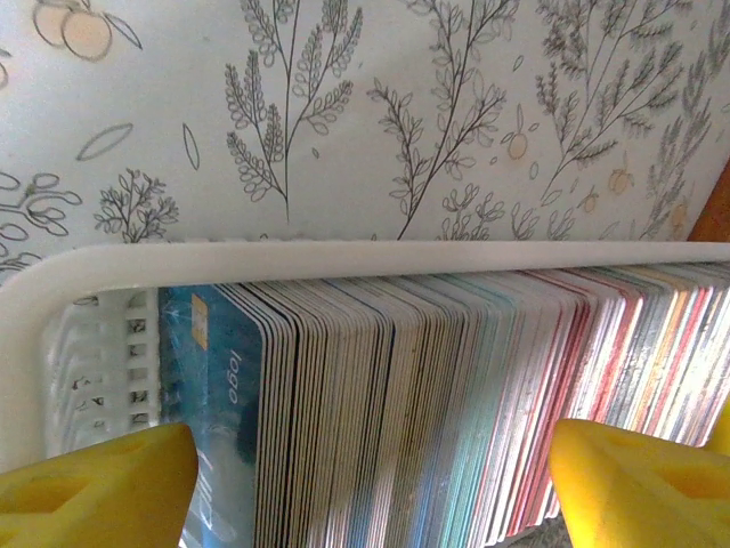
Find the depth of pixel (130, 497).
69 mm

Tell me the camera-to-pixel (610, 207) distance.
200 mm

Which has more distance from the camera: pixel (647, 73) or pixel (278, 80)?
pixel (647, 73)

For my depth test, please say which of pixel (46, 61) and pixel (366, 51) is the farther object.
pixel (366, 51)

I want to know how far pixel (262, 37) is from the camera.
109 mm

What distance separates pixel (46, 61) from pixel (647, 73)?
206 mm

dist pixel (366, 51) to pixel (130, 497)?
116 mm

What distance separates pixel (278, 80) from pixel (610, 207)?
159 mm

